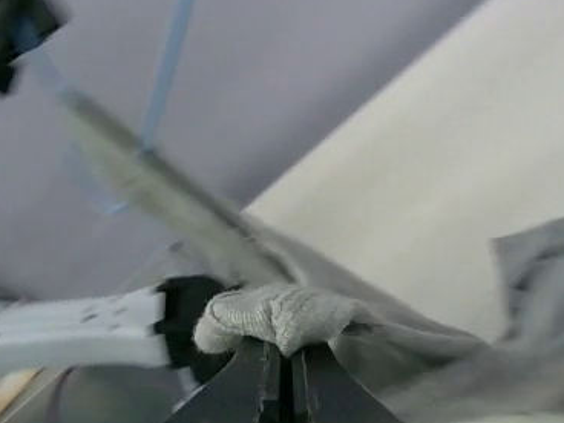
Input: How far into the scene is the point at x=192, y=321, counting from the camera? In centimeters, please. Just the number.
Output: 54.2
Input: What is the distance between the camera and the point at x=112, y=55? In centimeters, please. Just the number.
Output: 74.1
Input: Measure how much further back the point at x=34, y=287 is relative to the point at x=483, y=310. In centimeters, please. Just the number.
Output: 32.1
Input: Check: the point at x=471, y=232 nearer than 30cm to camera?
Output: No
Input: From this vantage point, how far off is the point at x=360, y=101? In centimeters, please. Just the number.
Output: 90.4
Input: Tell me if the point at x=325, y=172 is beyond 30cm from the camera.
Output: Yes
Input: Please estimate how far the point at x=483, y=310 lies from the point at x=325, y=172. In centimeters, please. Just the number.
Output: 31.7
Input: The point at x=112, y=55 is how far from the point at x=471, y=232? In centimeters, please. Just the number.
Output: 47.0
